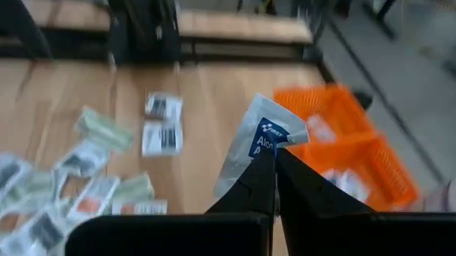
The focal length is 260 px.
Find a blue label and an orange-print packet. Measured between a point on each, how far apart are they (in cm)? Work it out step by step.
Blue label: pixel (271, 134), depth: about 11.2 cm
Orange-print packet: pixel (94, 199), depth: about 29.9 cm
Difference across the image: about 21.7 cm
Depth difference = 29.9 - 11.2 = 18.7 cm
Distance = sqrt(difference across the image^2 + depth difference^2) = sqrt(21.7^2 + 18.7^2) = 28.6 cm
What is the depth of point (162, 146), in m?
0.367
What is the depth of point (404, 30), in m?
3.037
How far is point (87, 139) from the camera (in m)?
0.344
